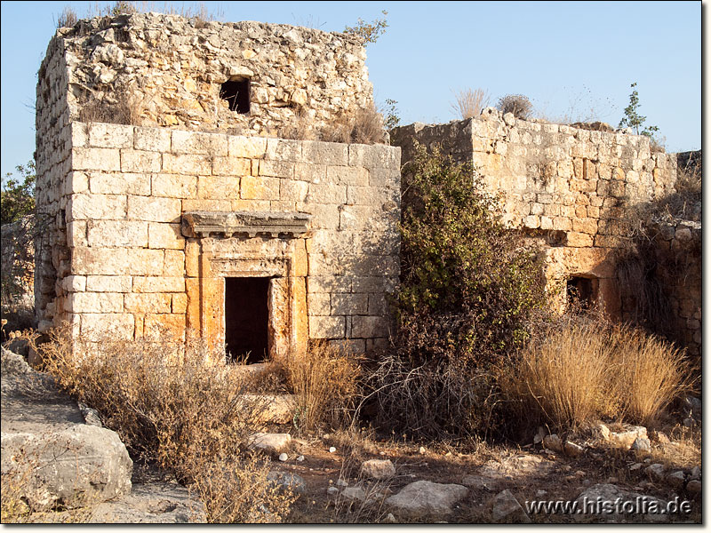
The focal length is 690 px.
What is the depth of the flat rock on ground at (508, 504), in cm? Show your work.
Opposite edges: (491, 517), (529, 517)
True size ≈ 29.5 cm
Size in the image = 529 - 491 = 38 px
Distance = focal length * true size / size in the image = 690 * 29.5 / 38 = 535.7 cm
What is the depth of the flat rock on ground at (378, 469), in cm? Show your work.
Opposite edges: (360, 469), (396, 469)
True size ≈ 32.8 cm
Size in the image = 396 - 360 = 36 px
Distance = focal length * true size / size in the image = 690 * 32.8 / 36 = 628.7 cm
